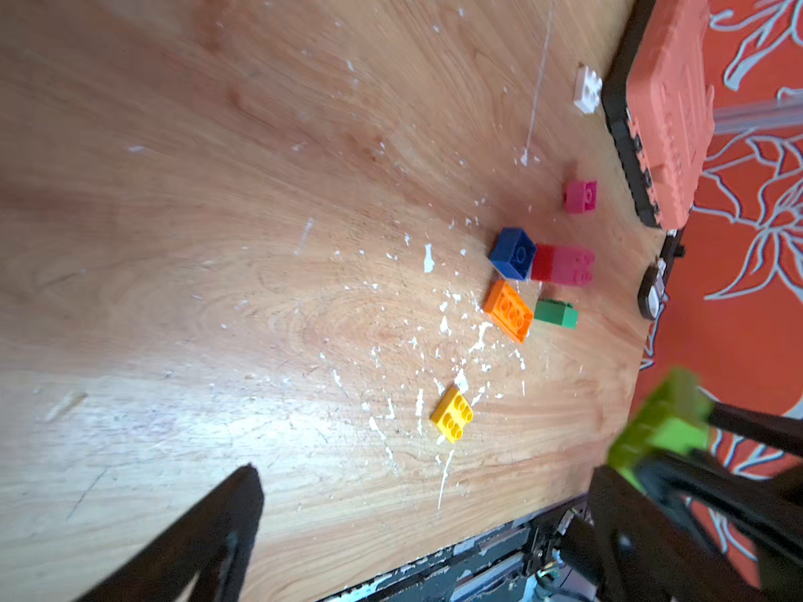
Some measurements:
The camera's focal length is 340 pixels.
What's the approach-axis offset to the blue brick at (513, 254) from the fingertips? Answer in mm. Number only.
201
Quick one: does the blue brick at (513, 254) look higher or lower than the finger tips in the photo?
higher
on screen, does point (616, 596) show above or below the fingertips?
below
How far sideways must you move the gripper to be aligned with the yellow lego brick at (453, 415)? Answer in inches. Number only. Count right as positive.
1.0
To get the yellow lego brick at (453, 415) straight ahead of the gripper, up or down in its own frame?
down
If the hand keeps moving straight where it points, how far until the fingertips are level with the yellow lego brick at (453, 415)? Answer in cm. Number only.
14.2
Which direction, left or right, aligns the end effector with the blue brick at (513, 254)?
right
